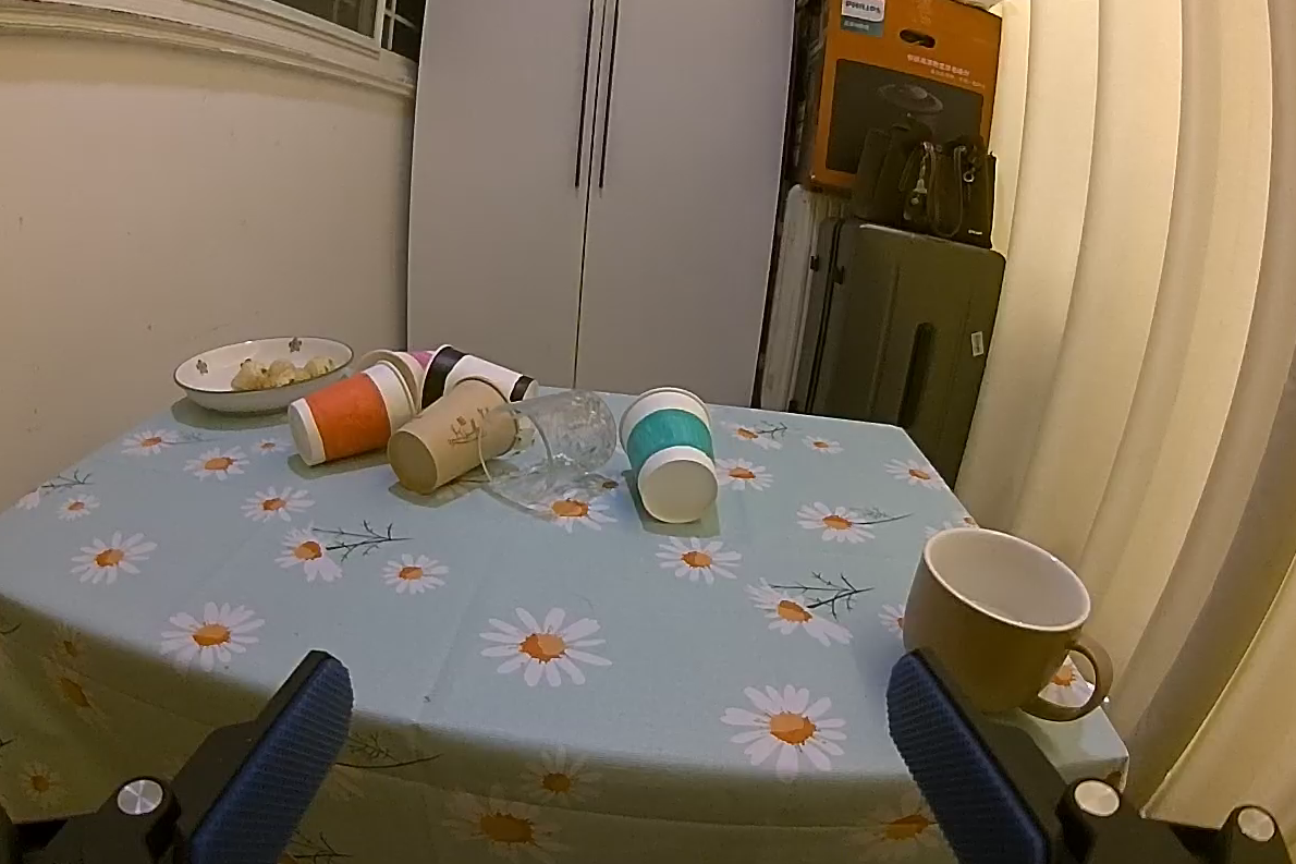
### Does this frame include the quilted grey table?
no

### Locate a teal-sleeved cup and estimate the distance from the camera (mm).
(670, 455), 457 mm

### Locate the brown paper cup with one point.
(455, 441)

